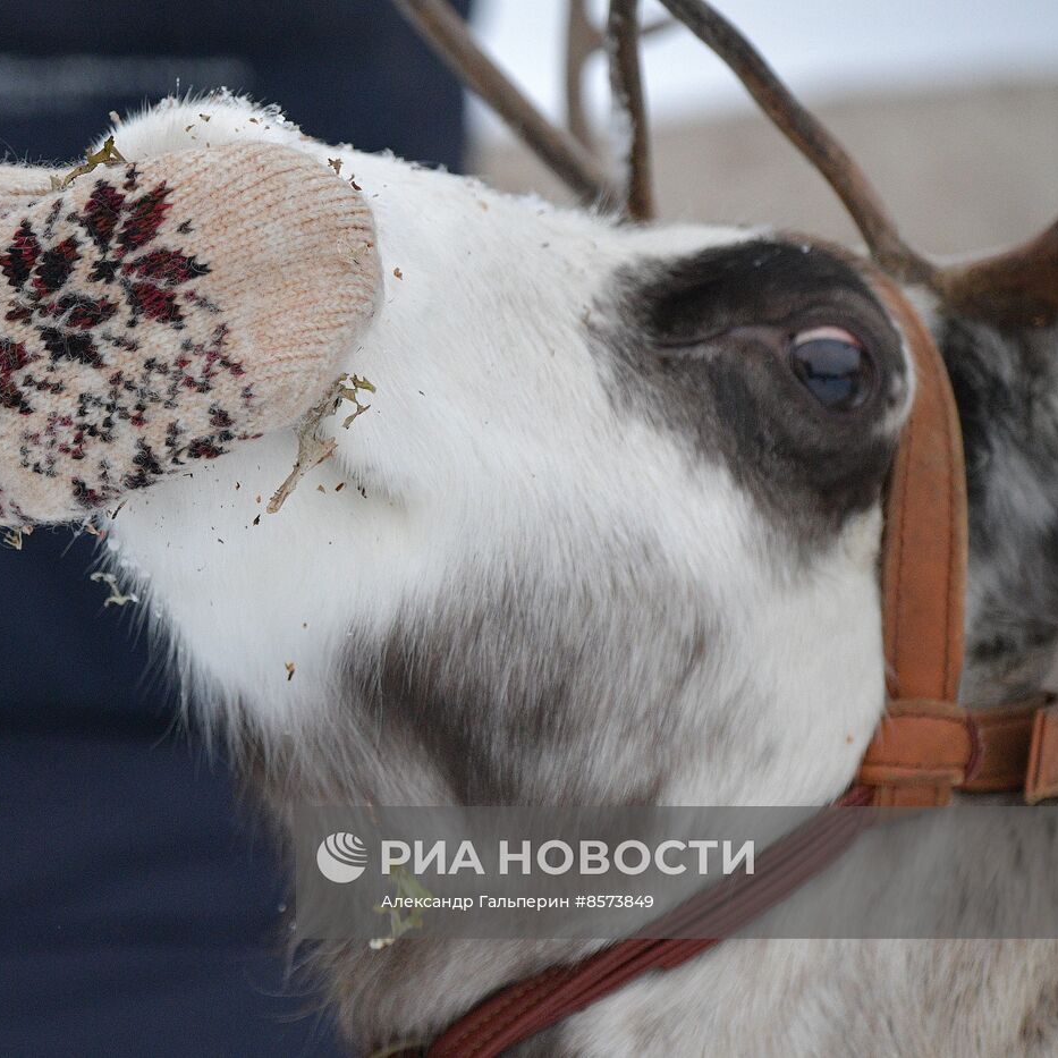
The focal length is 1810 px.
At full length, the dried lichen located at (x=311, y=437) measures close to fifty-seven millimetres.
From the image, the width of the leather strap located at (x=658, y=938) is estimated at nineteen millimetres.
The knitted mitten located at (x=101, y=324) appears at a camera distance of six hundred one millimetres.
